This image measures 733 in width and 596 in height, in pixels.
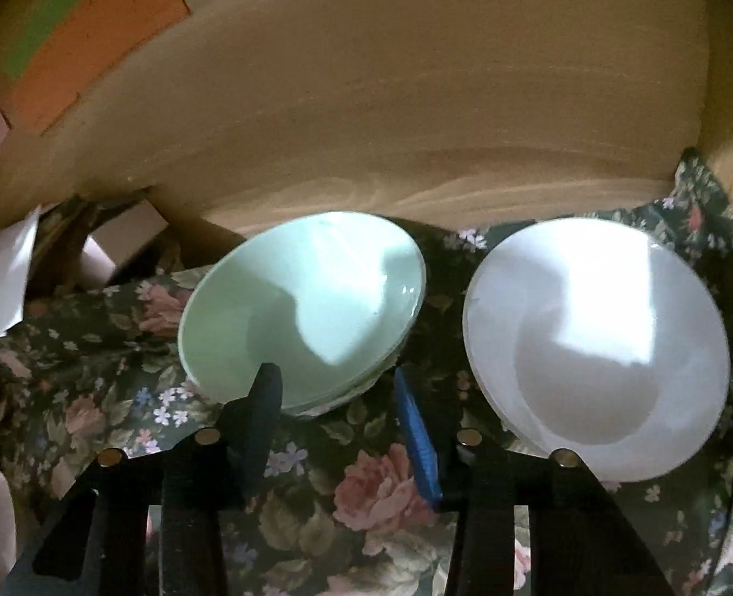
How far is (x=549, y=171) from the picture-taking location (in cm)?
18.5

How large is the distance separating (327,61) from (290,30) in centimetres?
2.7

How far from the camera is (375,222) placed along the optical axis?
206 millimetres

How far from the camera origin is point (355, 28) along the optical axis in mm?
130

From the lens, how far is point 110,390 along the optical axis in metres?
0.221

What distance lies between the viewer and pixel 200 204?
0.235 m

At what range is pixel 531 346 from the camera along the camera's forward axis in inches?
6.62

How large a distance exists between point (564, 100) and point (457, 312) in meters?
0.148

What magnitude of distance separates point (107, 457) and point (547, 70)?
24.4cm

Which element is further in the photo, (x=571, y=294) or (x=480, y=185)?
(x=480, y=185)

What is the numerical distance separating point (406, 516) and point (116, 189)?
0.320 meters

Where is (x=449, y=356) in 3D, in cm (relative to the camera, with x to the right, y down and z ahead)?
(4.7, 3.3, 18.5)

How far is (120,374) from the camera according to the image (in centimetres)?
22.8

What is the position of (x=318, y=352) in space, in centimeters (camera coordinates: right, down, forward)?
(-3.0, 3.4, 20.9)

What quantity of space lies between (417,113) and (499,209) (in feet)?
0.297

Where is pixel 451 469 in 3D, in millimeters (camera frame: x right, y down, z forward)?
(21, 40, 70)

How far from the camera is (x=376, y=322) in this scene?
20.6cm

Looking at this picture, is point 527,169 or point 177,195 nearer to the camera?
point 527,169

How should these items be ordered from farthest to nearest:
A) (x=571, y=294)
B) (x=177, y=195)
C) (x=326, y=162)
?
(x=177, y=195) → (x=326, y=162) → (x=571, y=294)

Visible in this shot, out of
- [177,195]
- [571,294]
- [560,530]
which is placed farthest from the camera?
[177,195]

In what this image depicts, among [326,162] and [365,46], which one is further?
[326,162]

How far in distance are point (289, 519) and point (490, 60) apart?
26.2cm

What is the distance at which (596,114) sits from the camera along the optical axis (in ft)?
0.472
